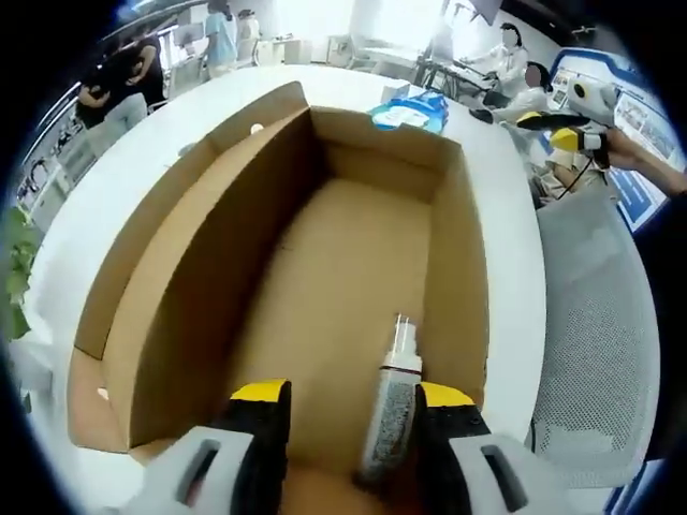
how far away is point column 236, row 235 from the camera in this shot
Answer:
13.8 centimeters
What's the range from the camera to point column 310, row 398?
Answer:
14.4 centimeters
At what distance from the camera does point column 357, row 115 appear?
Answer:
16.7 centimeters
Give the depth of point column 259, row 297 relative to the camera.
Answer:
17.2 centimeters
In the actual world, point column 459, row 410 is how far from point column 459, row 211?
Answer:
13.8 centimeters
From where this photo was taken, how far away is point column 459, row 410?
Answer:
7.4 centimeters
